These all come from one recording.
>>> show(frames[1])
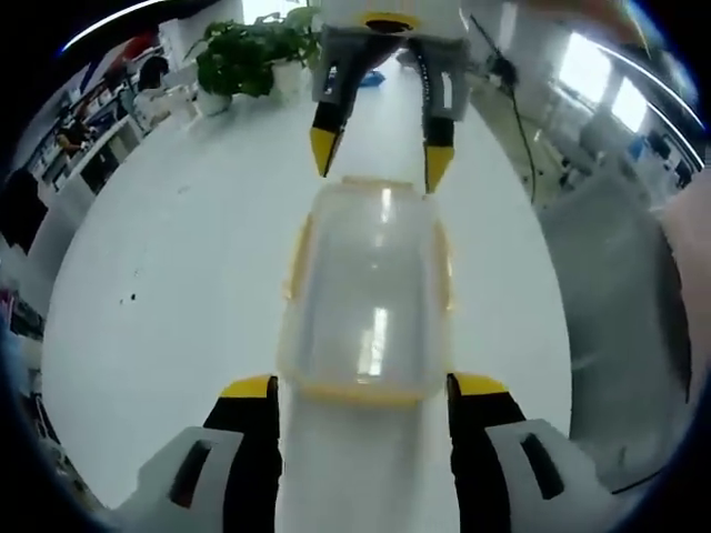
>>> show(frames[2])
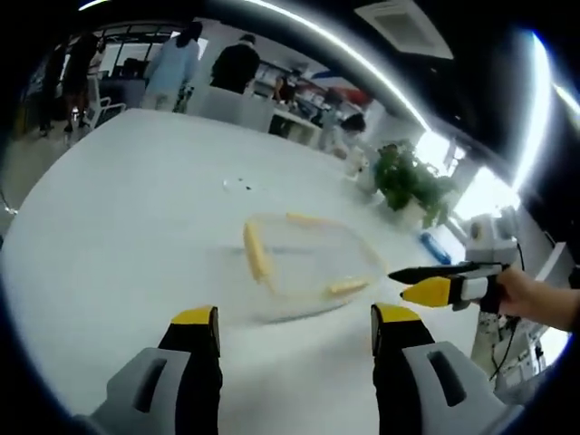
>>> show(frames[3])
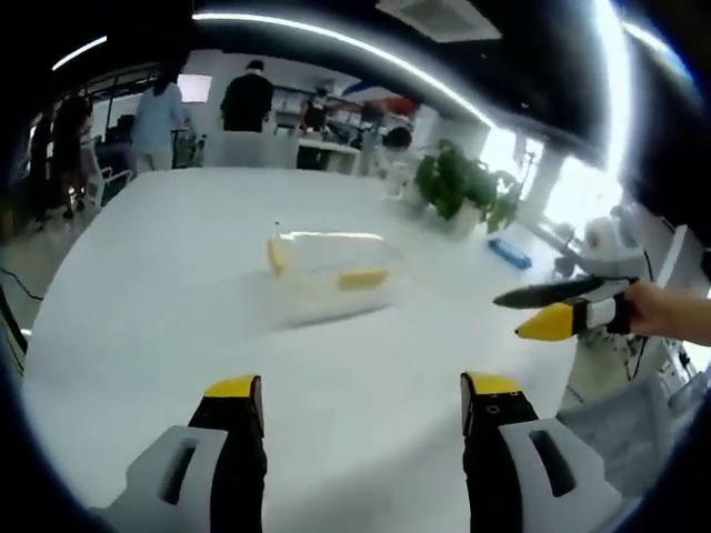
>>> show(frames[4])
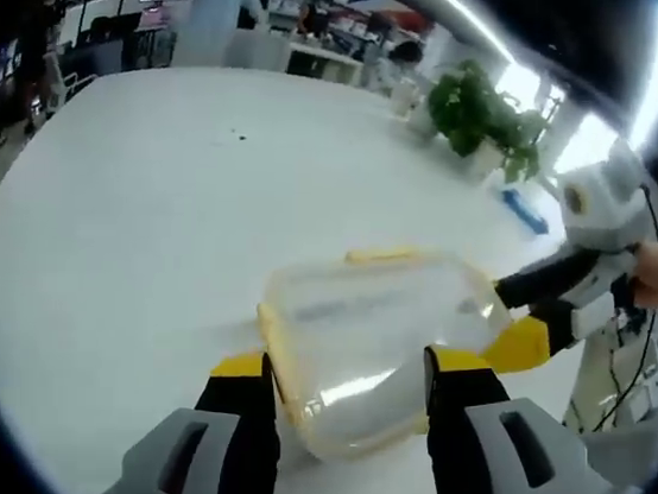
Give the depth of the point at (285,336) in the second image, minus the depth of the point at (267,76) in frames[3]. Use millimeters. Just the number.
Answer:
-2998
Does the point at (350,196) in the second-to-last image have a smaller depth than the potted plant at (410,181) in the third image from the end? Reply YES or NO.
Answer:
NO
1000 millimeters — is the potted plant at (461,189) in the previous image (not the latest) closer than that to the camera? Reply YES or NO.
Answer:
YES
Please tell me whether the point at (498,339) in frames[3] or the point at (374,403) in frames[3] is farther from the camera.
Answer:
point at (498,339) in frames[3]
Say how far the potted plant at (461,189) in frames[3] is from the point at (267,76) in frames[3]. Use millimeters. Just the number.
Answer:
4795
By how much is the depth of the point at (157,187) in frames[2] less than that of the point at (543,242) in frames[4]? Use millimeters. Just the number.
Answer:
237
